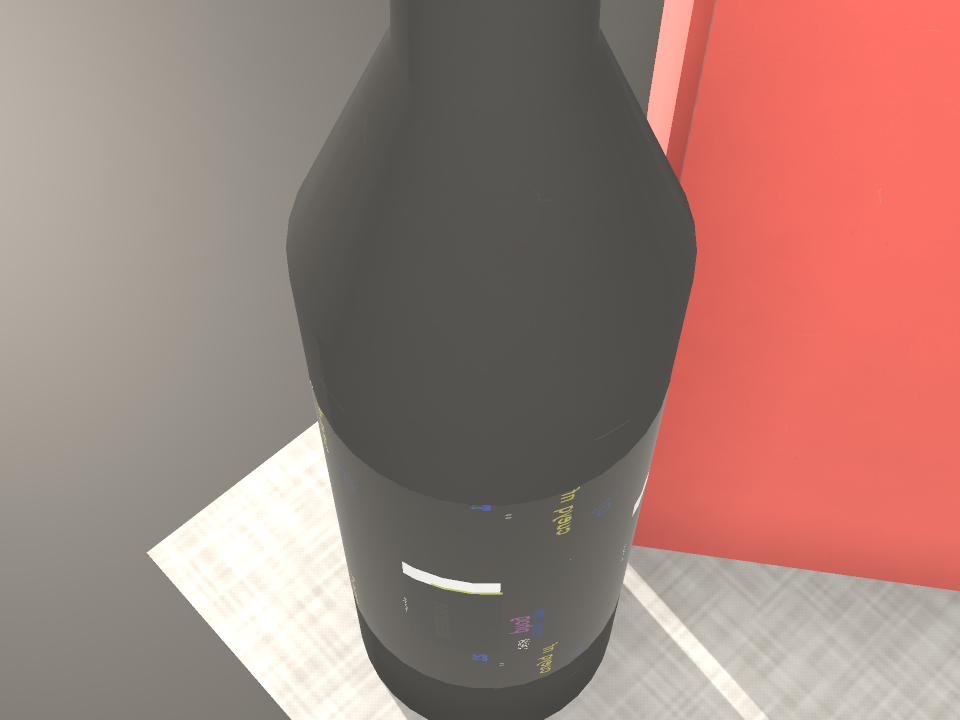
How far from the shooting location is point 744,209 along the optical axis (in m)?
0.279

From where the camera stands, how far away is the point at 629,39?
0.536m

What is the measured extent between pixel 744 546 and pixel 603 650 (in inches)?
2.16

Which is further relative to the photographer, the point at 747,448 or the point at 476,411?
the point at 747,448

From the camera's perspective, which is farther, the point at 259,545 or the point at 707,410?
the point at 259,545

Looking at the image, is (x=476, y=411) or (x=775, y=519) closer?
(x=476, y=411)

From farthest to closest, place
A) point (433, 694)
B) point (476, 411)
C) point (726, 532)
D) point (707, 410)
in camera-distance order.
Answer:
1. point (726, 532)
2. point (433, 694)
3. point (707, 410)
4. point (476, 411)

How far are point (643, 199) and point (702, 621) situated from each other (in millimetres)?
215

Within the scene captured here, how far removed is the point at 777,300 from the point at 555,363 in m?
0.092

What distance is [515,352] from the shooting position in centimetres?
22.7

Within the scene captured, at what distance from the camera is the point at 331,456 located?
29.1 cm

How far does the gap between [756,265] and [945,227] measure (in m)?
0.040

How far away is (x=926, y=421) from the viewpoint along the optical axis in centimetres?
33.7

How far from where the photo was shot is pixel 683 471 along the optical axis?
377 mm

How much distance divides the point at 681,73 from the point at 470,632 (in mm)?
142

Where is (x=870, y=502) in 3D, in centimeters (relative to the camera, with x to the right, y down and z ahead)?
(10.7, 3.9, 37.6)

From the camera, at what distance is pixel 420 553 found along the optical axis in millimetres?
291

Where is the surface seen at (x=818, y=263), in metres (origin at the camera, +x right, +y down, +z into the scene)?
(0.072, -0.020, 0.290)

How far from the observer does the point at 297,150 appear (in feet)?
1.660

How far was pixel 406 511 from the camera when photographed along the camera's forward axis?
0.905ft

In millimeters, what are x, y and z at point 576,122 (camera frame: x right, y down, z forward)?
(15, -36, 208)

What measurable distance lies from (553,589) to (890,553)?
0.456 feet

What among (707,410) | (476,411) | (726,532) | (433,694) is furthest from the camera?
(726,532)
